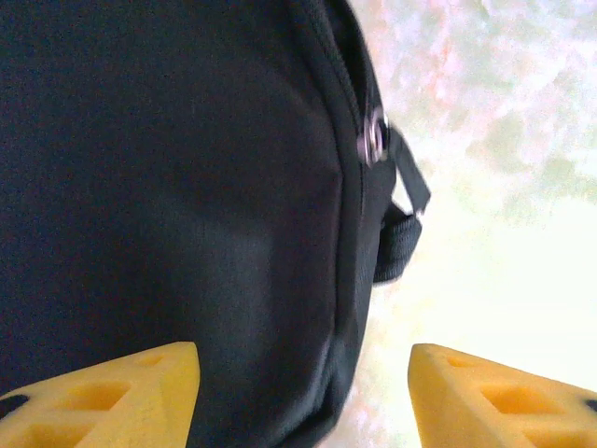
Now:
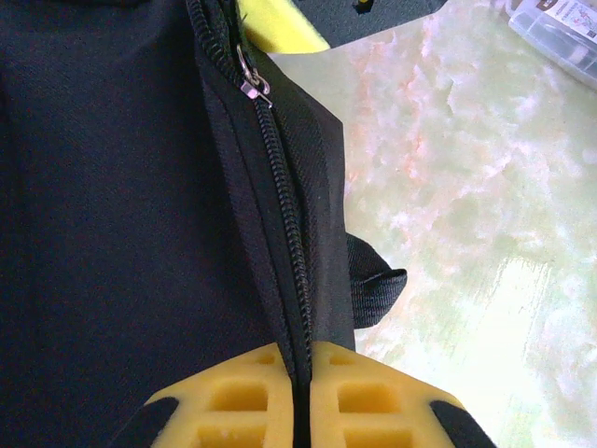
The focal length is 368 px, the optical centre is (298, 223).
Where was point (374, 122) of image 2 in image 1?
[391, 37]
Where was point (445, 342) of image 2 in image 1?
[484, 286]
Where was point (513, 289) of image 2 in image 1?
[569, 222]
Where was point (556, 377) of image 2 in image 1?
out of view
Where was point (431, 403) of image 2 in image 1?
on the gripper
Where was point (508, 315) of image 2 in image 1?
[564, 252]
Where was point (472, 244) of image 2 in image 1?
[516, 171]
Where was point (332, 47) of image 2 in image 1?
moved
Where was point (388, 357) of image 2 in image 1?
[416, 306]
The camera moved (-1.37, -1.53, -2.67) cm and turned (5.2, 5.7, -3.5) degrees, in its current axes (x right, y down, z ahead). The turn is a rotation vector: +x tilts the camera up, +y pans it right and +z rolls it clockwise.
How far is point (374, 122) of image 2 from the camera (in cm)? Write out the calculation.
In image 1: (391, 37)
Lens distortion: small
Corrected for the turn = (391, 37) rotated by (-5.2, -5.7, 3.5) degrees = (360, 85)
Shift in y = 85 - 122 = -37 px
Pixels from centre = 85 - 223 = -138 px
Depth = (focal length * move down - pixels from centre * move ahead) / shift = (368 * (-1.53) - (-138) * (-2.67)) / (-37) = (-563.04 - 368.46) / (-37) = -931.5 / (-37) = 25.2 cm
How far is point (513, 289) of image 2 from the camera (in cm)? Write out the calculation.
In image 1: (569, 222)
Lens distortion: small
Corrected for the turn = (569, 222) rotated by (-5.2, -5.7, 3.5) degrees = (516, 269)
Shift in y = 269 - 289 = -20 px
Pixels from centre = 269 - 223 = 46 px
Depth = (focal length * move down - pixels from centre * move ahead) / shift = (368 * (-1.53) - 46 * (-2.67)) / (-20) = (-563.04 - (-122.82)) / (-20) = -440.22 / (-20) = 22.0 cm
